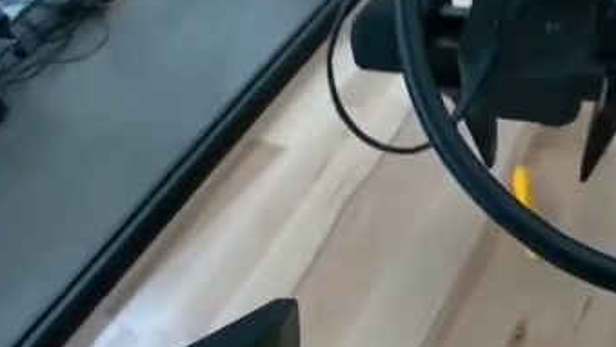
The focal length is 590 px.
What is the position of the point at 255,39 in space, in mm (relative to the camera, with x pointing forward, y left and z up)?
(2343, 184, 503)

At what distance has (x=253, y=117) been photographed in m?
0.512

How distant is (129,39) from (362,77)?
2366 millimetres

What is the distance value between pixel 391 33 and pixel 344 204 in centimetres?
15.2

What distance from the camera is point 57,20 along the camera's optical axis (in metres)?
3.033

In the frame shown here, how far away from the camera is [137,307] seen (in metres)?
0.418

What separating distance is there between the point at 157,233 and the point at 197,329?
10.1 centimetres

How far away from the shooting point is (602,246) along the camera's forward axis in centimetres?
31.3

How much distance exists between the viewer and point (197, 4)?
2706 millimetres

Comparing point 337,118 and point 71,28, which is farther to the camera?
point 71,28

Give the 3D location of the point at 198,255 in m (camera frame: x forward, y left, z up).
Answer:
(0.431, 0.074, -0.058)

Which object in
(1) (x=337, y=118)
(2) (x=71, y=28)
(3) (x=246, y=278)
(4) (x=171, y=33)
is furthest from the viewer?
(2) (x=71, y=28)

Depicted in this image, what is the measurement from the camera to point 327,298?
1.189ft

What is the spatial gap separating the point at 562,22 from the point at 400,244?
0.627 feet

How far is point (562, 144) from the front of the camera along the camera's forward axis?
37.5cm

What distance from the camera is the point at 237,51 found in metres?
2.325

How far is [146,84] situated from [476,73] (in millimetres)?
2275

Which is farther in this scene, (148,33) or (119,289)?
(148,33)

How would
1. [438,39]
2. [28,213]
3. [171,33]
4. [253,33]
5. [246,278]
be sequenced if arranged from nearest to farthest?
[438,39] < [246,278] < [28,213] < [253,33] < [171,33]

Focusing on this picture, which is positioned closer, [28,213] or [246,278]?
[246,278]

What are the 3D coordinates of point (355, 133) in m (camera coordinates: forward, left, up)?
(0.455, -0.038, 0.030)

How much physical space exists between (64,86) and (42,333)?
7.728ft

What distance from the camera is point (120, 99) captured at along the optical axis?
2.377 m
